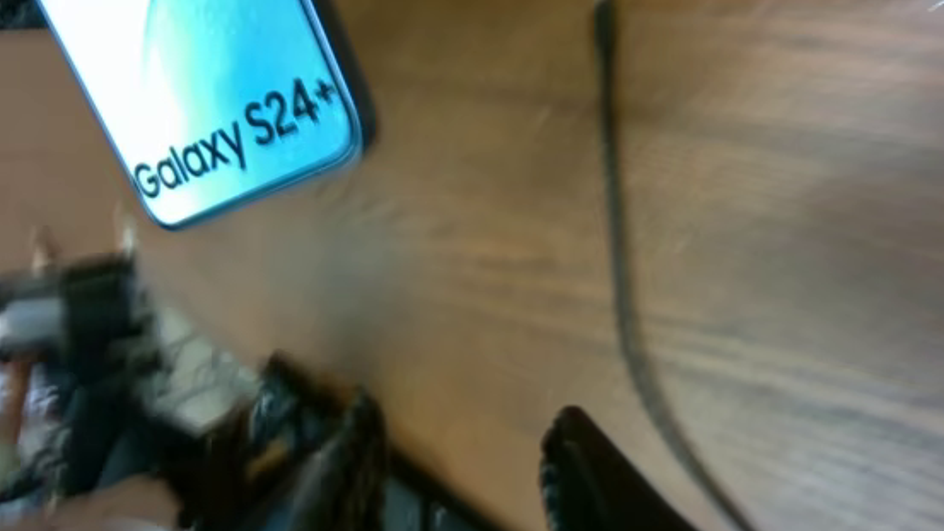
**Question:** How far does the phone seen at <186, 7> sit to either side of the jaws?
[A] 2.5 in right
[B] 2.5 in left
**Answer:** B

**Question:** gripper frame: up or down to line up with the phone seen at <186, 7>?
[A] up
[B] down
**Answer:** A

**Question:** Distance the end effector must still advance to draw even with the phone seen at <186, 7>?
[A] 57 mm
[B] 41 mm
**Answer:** A

